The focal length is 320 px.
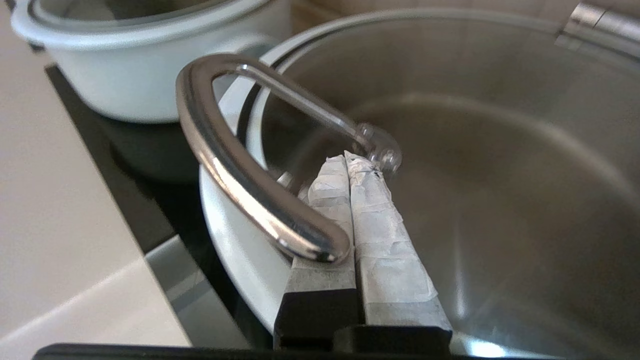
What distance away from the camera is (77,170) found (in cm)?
35.2

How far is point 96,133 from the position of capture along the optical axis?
0.39m

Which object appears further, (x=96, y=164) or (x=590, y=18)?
(x=96, y=164)

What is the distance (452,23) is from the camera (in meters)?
0.30

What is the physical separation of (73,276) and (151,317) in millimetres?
87

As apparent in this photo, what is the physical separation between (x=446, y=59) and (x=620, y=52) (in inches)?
5.20

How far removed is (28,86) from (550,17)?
68.1 centimetres

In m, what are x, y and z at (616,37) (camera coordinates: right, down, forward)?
(0.238, -0.116, 0.257)

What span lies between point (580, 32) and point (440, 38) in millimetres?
113

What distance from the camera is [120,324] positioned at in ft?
0.78

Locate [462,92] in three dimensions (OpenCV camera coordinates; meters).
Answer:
(0.142, -0.089, 0.322)

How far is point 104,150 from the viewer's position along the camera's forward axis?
1.217 feet

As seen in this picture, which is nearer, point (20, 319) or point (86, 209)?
point (20, 319)

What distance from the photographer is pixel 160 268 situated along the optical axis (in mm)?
268

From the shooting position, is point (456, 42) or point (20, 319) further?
point (456, 42)

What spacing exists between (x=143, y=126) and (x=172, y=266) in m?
0.21

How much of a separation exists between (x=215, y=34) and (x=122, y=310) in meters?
0.27

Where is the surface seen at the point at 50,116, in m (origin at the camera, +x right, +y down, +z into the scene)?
(-0.357, -0.085, 0.422)

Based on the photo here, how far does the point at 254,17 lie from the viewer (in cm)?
35.2

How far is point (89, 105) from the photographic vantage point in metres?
0.42

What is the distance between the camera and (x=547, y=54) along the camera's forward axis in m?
0.29
